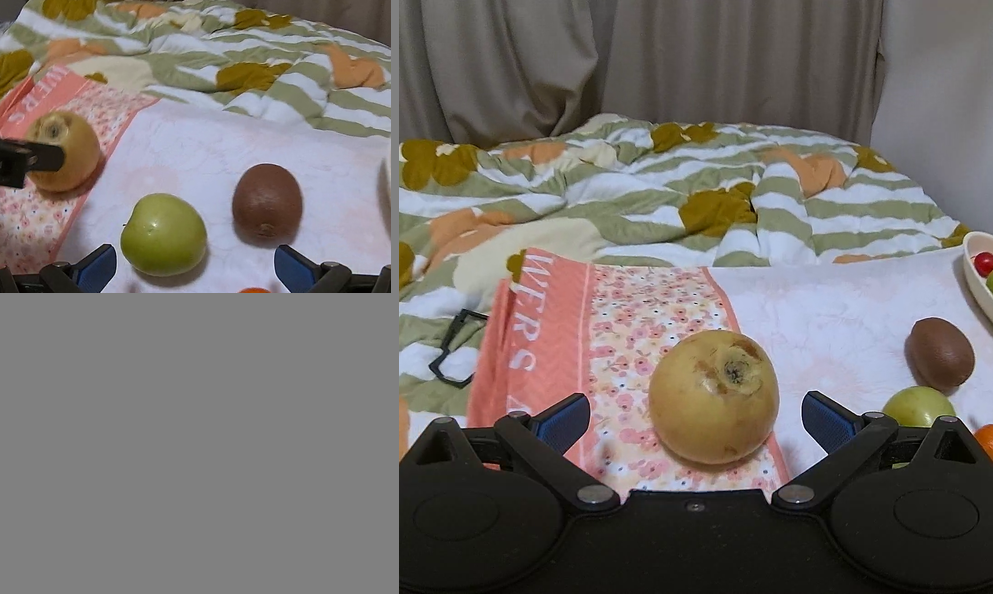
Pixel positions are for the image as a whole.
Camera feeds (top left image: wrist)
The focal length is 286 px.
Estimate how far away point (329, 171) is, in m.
0.247
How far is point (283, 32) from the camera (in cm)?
87.6
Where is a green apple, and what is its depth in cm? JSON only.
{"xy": [163, 239], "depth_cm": 16.4}
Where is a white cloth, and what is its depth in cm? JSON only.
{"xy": [209, 144], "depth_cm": 27.1}
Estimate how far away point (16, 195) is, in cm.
23.6
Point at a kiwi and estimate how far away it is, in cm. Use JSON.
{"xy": [266, 203], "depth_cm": 18.6}
